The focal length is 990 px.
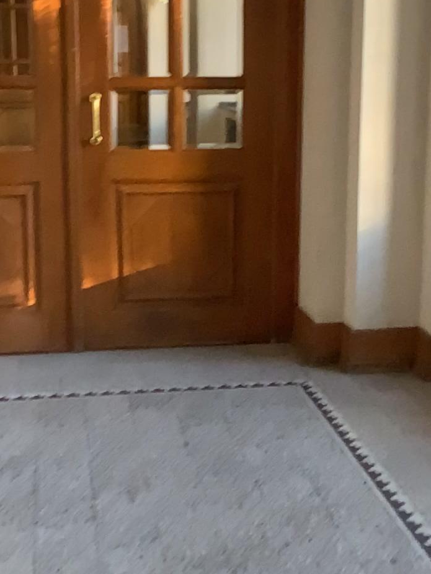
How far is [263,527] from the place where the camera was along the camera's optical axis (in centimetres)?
338

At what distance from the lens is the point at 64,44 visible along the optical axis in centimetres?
488

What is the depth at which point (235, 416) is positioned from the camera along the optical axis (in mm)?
4376

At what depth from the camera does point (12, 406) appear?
446cm

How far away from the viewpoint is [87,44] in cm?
491

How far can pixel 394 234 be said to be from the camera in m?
4.86

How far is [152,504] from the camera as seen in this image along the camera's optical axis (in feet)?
11.6

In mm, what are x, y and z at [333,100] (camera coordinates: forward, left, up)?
(4796, -578, 914)

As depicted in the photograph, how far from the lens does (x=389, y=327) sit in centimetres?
494

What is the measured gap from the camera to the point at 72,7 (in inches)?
191
